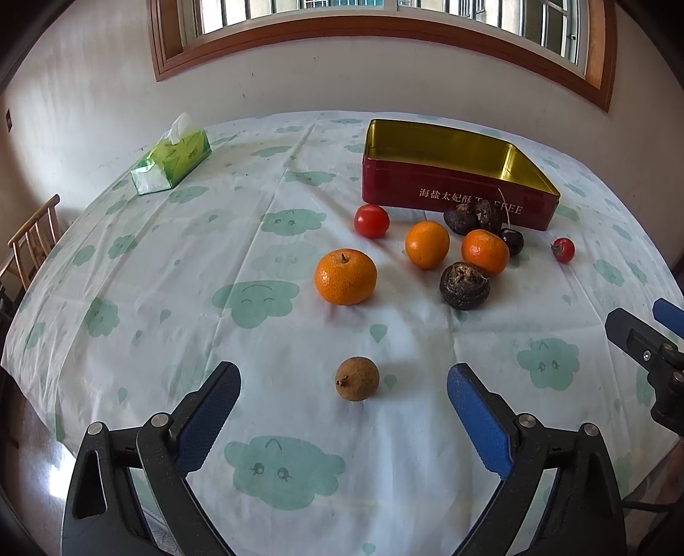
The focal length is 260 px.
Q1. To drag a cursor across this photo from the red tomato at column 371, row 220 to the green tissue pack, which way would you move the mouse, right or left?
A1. left

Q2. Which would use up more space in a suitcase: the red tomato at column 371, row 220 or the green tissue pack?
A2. the green tissue pack

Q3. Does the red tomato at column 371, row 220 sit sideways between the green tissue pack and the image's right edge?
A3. yes

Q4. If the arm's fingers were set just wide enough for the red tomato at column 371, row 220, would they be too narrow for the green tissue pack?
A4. yes

